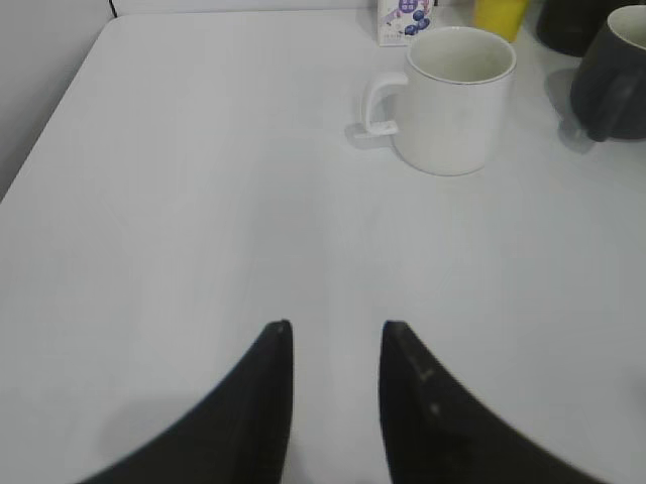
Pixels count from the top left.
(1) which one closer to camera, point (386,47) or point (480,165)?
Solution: point (480,165)
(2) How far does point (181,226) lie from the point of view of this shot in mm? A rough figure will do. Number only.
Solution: 383
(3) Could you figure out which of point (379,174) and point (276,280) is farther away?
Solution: point (379,174)
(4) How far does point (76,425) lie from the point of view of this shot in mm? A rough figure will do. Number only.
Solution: 285
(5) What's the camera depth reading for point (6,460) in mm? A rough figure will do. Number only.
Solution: 272
